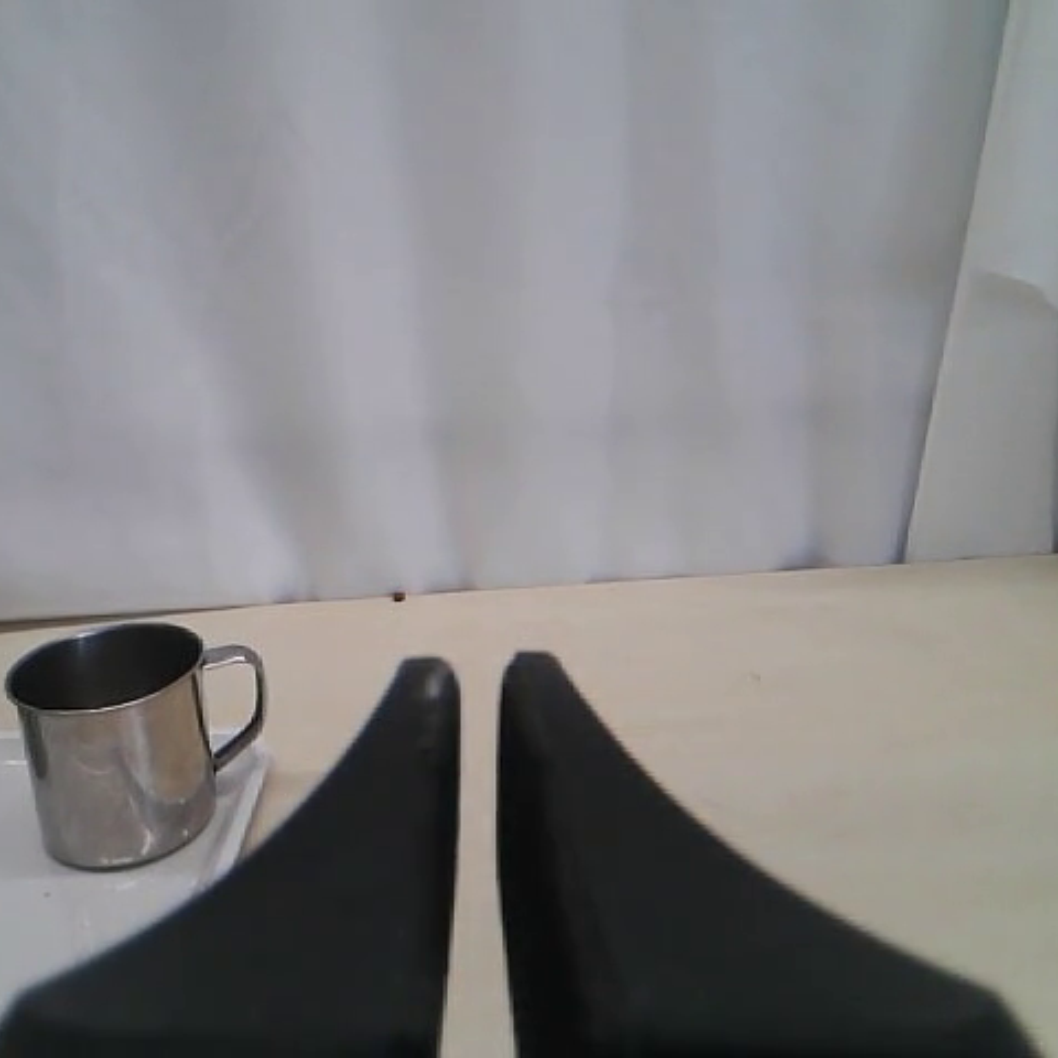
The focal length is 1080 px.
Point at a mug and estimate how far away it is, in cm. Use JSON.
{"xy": [122, 761], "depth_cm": 45.7}
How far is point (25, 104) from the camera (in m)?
0.606
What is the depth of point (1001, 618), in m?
0.652
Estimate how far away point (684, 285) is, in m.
0.666
